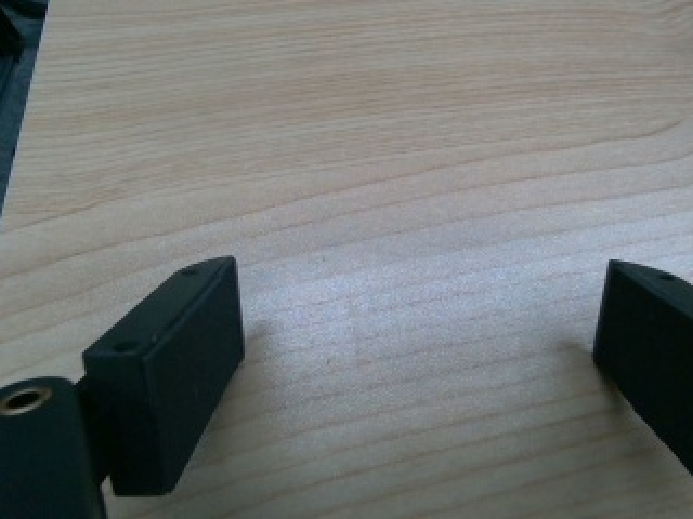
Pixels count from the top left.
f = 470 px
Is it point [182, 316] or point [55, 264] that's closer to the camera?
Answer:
point [182, 316]
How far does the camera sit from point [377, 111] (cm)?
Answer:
13.7
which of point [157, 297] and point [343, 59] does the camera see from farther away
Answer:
point [343, 59]
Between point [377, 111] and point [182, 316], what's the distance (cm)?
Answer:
9.0
